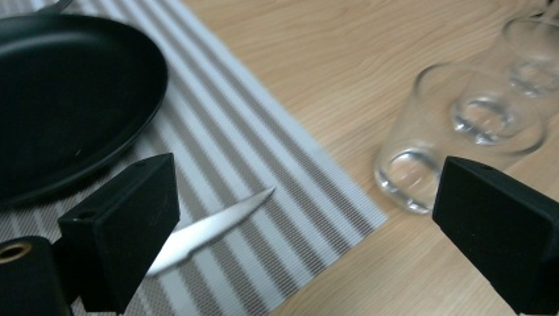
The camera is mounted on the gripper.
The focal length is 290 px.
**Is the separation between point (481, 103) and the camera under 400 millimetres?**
Yes

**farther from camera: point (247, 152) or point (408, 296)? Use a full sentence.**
Measured from the camera, the farther of point (247, 152) and point (408, 296) is point (247, 152).

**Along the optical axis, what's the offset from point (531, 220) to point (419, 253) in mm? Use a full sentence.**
Point (419, 253) sits deeper in the scene than point (531, 220), by 134 millimetres.

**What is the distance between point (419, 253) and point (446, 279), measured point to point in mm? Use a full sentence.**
In the real scene, point (419, 253) and point (446, 279) are separated by 22 millimetres, point to point.

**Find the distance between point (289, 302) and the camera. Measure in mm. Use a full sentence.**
The z-distance from the camera to point (289, 302) is 174 millimetres.

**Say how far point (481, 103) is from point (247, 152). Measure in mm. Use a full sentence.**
A string stretched from point (481, 103) to point (247, 152) would measure 185 millimetres.

